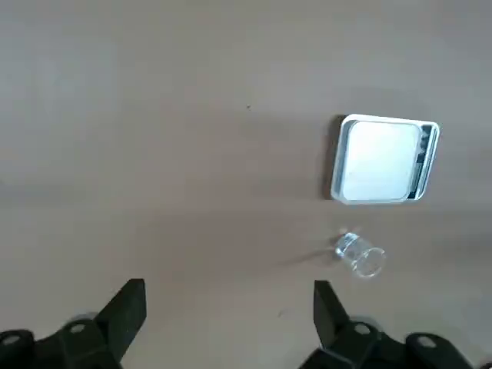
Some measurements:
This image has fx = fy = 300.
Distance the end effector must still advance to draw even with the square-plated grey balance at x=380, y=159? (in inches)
14.2 inches

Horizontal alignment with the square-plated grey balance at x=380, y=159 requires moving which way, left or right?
right

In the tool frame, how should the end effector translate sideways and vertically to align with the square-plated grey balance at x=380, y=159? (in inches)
right by 9.0 inches, up by 2.2 inches

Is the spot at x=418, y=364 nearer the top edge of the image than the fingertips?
no

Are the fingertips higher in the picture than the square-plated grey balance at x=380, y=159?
no

